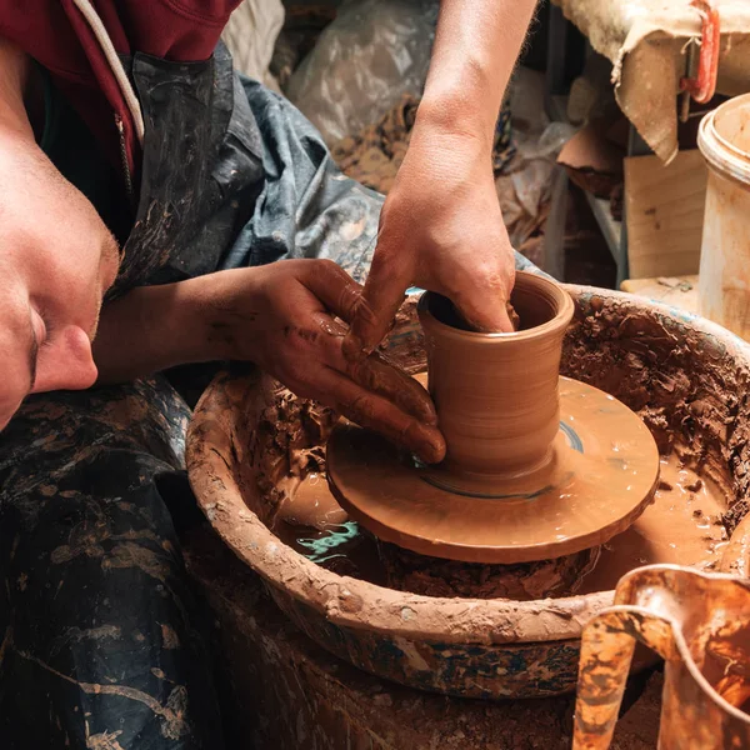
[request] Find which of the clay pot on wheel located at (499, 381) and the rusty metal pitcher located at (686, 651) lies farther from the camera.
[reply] the clay pot on wheel
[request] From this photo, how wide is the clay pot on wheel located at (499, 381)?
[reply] about 9.5 centimeters
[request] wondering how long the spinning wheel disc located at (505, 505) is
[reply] about 23.6 centimeters
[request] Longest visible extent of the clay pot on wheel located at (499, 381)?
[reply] about 15.1 centimeters
